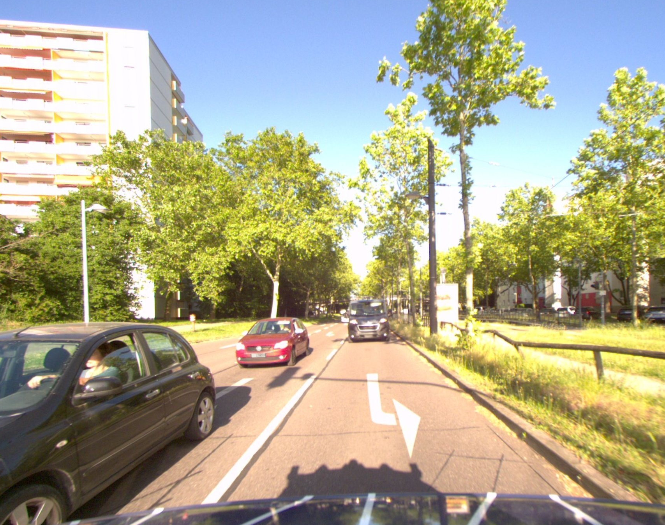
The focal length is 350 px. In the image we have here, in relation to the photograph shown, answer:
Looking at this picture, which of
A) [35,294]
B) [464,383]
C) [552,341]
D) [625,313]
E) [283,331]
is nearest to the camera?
[464,383]

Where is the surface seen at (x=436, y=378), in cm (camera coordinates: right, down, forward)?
(252, 274, 792)

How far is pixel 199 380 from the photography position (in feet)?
14.9

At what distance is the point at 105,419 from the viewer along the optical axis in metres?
2.72

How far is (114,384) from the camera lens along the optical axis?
337 cm

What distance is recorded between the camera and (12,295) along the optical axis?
74.3 ft

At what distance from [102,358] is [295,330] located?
29.0 feet

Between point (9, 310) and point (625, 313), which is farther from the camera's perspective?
point (625, 313)

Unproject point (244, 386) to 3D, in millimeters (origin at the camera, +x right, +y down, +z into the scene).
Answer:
(-2012, 2918, 8275)

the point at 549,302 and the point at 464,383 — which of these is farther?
the point at 549,302

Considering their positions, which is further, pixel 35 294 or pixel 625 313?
pixel 625 313

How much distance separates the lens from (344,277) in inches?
2613

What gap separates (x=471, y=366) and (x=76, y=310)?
2771 cm

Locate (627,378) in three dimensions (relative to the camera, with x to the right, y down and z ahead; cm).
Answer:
(620, 238, 649)

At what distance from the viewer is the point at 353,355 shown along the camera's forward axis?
13.0 meters

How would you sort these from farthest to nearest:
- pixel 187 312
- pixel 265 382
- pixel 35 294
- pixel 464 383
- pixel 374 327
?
pixel 187 312, pixel 35 294, pixel 374 327, pixel 265 382, pixel 464 383

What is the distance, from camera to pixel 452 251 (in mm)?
55833

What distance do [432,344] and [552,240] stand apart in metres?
25.2

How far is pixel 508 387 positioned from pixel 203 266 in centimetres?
3013

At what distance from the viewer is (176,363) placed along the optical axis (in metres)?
4.25

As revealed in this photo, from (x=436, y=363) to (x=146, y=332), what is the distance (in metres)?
22.9

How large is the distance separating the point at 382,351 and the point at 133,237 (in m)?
27.7

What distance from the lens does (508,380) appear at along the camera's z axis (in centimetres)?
602
